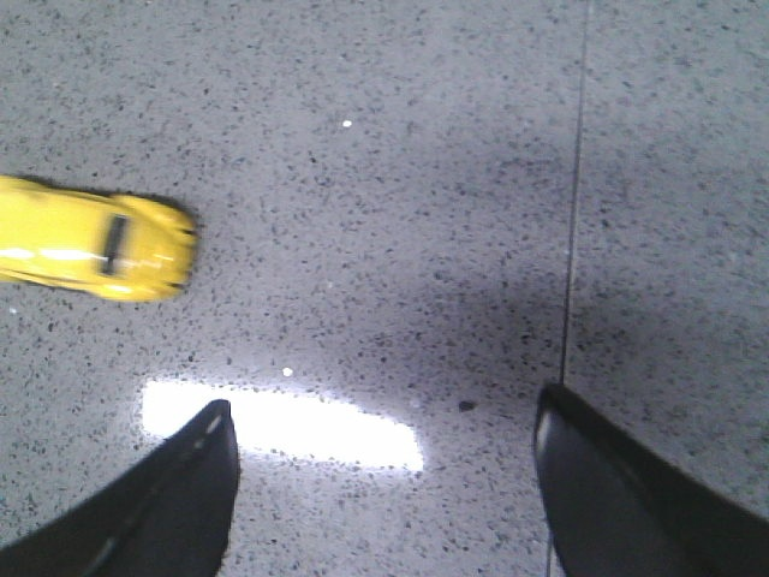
Input: How much do the fingers need to go left or right to get in line with the yellow beetle? Use inches. Use a full sentence.
Output: With respect to the gripper tips, the lateral displacement of the yellow beetle is 4.6 in left.
Input: If the gripper moves 3 in in the direction it points, is it still short of the yellow beetle, or not?
Output: Yes
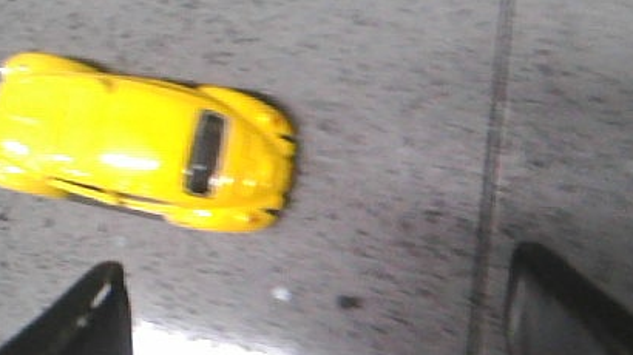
Input: How much do the fingers need to go left or right to get in line with the yellow beetle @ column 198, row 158? Use inches. Use a full sentence.
Output: With respect to the gripper tips, the lateral displacement of the yellow beetle is 1.5 in left.
Input: If the gripper moves 3 in in the direction it points, is it still short of the yellow beetle, or not?
Output: Yes
